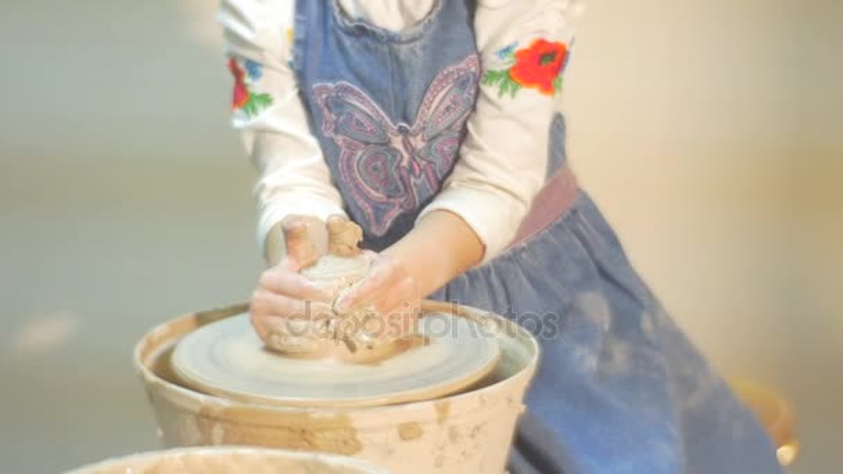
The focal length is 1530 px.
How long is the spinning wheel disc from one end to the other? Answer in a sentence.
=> The object referred to as the spinning wheel disc is roughly 0.29 m long.
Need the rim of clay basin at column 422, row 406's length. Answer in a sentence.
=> The actual length of the rim of clay basin at column 422, row 406 is close to 0.34 m.
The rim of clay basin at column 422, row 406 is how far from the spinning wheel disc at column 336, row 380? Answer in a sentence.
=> The actual distance between the spinning wheel disc at column 336, row 380 and the rim of clay basin at column 422, row 406 is close to 0.12 m.
